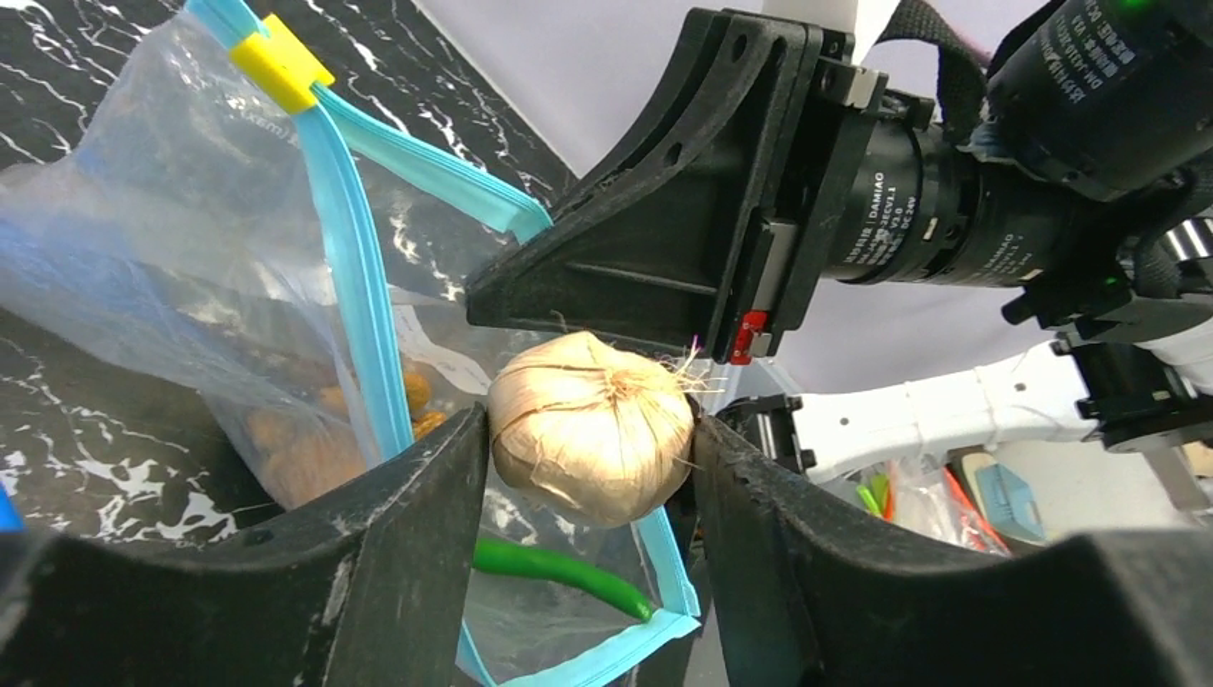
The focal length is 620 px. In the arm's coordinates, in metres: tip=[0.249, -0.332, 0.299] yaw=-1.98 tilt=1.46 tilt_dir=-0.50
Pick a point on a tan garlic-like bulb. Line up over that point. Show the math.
Tan garlic-like bulb: at (590, 447)
Where the gripper would land: (587, 427)
Gap right in the picture ≈ -0.009 m
Gap up in the picture ≈ -0.012 m
Picture right, in the arm's axes = (cos(yaw), sin(yaw)) = (cos(-1.98), sin(-1.98)) = (-0.398, -0.917)
Picture up, in the arm's axes = (-sin(yaw), cos(yaw)) = (0.917, -0.398)
Move = gap right · picture right + gap up · picture up = -0.009 · (-0.398, -0.917) + (-0.012) · (0.917, -0.398) = (-0.007, 0.013) m
Goal = tip + move = (0.249, -0.332) + (-0.007, 0.013) = (0.242, -0.319) m
Length of the move = √((-0.007)² + 0.013²) = 0.015 m
Lined up before the move (within 0.02 m)? 0.015 < 0.02, so yes
